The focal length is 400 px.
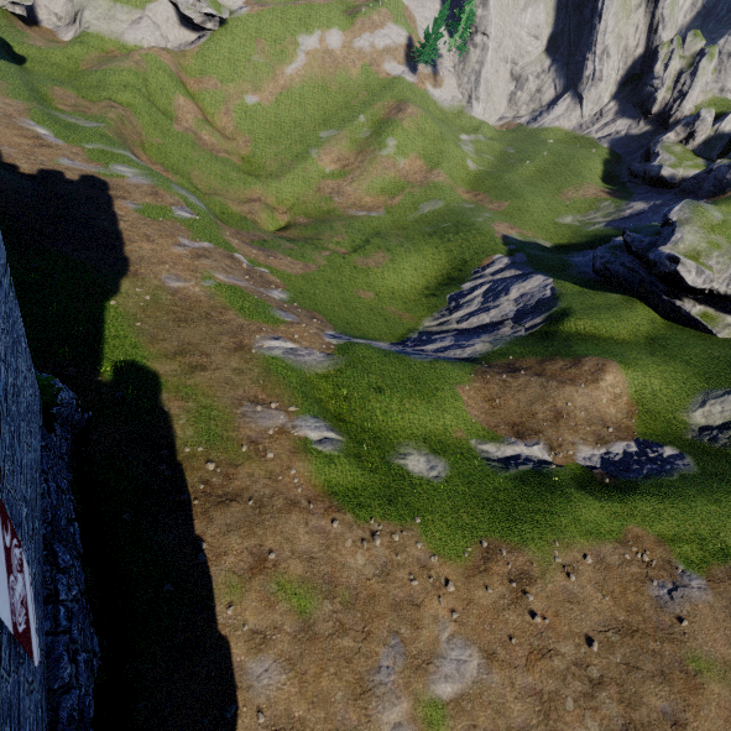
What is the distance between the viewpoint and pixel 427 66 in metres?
66.6

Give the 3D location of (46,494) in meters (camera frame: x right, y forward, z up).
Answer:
(-8.16, 9.97, -3.28)

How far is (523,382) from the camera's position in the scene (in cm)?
2534

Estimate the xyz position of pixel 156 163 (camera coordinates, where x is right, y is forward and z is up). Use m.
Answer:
(-21.85, 40.38, 21.04)

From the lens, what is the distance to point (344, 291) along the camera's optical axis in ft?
119

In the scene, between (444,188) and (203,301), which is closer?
(203,301)

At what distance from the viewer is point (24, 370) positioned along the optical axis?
9.42 m

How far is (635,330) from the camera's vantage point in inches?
1158

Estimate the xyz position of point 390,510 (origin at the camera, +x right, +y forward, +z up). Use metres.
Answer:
(0.99, 16.45, -5.95)

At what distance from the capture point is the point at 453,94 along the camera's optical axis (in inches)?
2680

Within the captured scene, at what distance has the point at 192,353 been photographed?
20.0m

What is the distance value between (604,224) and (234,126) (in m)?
49.7

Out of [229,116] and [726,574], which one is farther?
[229,116]

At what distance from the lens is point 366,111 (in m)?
58.3

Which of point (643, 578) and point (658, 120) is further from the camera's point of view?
point (658, 120)

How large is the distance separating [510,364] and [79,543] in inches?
989

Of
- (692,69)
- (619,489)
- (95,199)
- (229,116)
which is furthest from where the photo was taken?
(692,69)

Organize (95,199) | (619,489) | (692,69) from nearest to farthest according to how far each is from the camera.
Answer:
(619,489)
(95,199)
(692,69)

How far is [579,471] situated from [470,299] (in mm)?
20935

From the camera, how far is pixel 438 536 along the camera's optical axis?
16195mm

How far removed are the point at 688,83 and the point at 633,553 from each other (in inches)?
2892

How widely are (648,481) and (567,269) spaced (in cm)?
2395

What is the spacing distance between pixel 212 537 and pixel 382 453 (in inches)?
348
